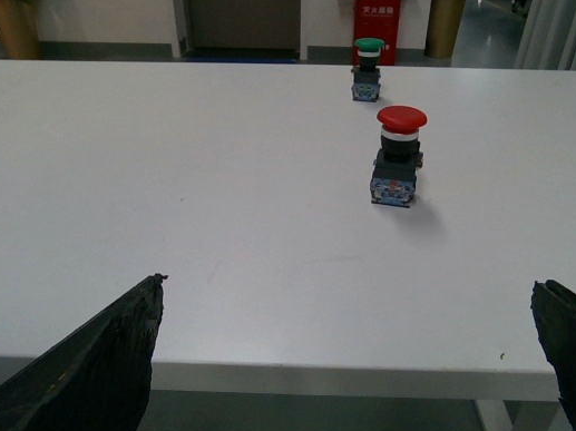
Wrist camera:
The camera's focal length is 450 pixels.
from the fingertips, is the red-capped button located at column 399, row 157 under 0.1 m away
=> No.
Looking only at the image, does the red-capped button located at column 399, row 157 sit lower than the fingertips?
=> No.
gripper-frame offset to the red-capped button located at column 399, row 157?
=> 0.064 m right, 0.080 m down, 0.237 m forward.
